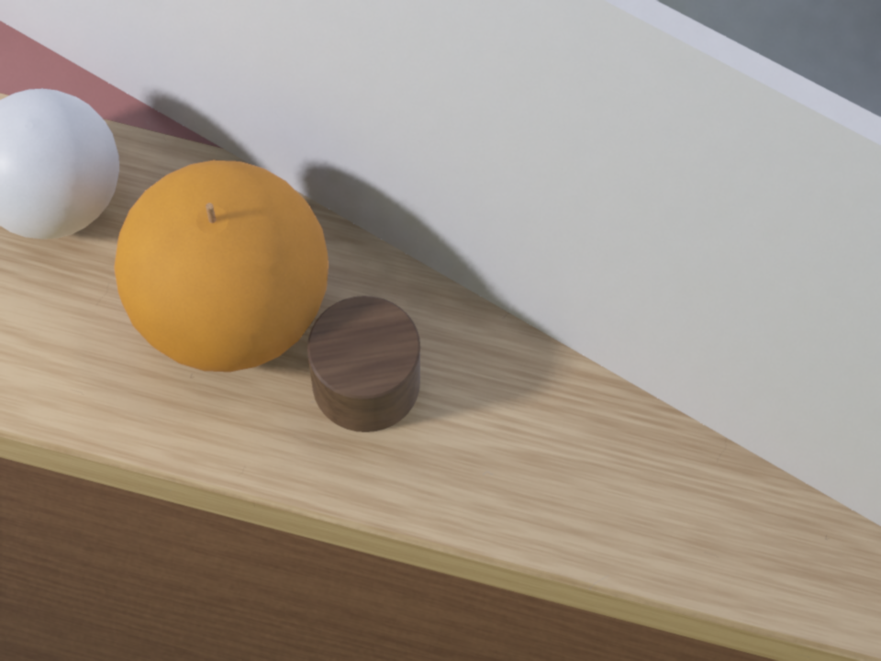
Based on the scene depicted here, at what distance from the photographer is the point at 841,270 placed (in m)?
0.531

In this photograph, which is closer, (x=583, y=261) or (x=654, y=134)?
(x=654, y=134)

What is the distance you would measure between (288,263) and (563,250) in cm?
9.6

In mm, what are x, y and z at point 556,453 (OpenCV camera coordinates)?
(43, 46, 669)

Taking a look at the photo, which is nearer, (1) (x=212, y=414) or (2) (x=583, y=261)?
(2) (x=583, y=261)

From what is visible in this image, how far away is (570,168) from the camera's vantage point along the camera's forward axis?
0.574m

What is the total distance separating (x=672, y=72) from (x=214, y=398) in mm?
251

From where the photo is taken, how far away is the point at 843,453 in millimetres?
628

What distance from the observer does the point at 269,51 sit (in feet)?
2.059

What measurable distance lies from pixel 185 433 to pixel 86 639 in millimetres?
894

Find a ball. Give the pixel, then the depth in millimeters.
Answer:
(53, 163), 658 millimeters

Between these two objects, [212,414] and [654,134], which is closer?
[654,134]

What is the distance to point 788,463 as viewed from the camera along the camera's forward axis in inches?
25.96

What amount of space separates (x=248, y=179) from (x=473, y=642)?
93.6 centimetres

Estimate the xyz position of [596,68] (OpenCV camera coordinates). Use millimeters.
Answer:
(45, -75, 518)

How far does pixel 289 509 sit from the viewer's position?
2.164ft

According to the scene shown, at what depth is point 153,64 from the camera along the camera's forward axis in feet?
2.272

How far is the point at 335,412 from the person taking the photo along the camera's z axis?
660 millimetres
